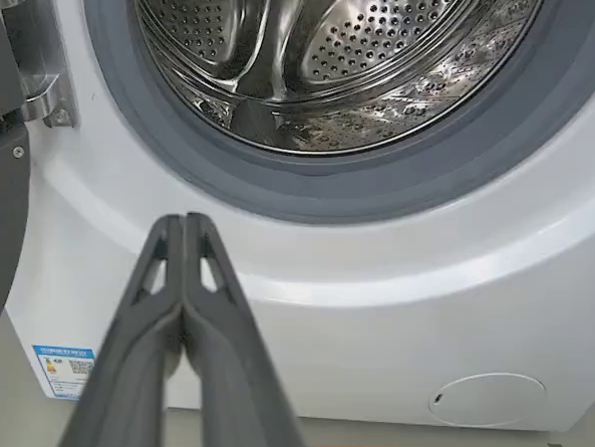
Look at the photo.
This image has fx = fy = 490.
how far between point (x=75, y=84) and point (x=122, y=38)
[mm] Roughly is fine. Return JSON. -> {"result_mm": 53}
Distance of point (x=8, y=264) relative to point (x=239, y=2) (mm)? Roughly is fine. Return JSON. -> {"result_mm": 494}
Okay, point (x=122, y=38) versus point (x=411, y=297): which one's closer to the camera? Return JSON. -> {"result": "point (x=122, y=38)"}
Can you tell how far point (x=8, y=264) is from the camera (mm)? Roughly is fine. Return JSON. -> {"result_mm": 309}
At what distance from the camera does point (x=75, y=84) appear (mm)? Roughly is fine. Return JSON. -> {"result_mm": 324}
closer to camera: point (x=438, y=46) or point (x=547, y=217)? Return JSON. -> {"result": "point (x=547, y=217)"}
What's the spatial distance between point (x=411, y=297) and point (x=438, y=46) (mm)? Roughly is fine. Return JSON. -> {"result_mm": 380}
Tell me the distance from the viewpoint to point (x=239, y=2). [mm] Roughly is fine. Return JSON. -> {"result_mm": 654}
